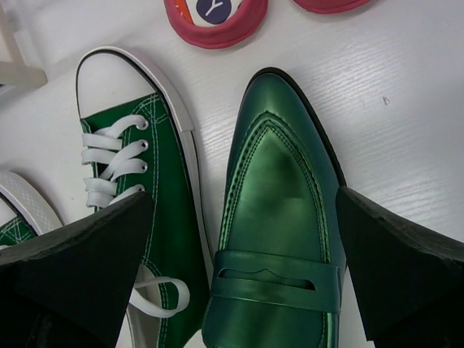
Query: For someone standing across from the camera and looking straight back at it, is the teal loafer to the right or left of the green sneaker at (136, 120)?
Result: left
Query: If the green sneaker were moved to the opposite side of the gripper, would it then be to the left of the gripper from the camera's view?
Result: no
